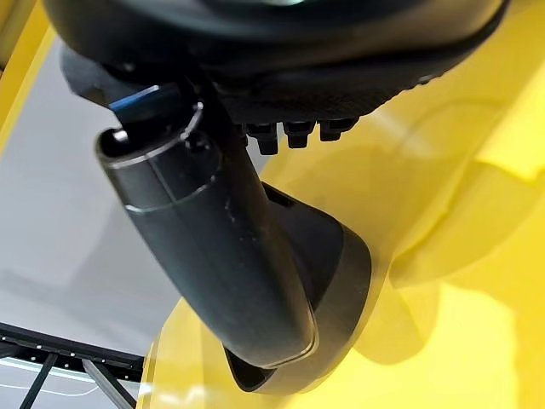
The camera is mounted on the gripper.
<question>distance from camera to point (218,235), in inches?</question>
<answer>2.4</answer>
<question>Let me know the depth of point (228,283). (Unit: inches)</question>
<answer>2.6</answer>
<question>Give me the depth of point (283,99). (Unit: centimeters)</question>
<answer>6.5</answer>
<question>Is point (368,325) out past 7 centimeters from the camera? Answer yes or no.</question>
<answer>Yes.</answer>
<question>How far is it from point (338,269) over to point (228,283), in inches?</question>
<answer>4.4</answer>
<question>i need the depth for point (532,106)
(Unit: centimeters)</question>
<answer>15.6</answer>
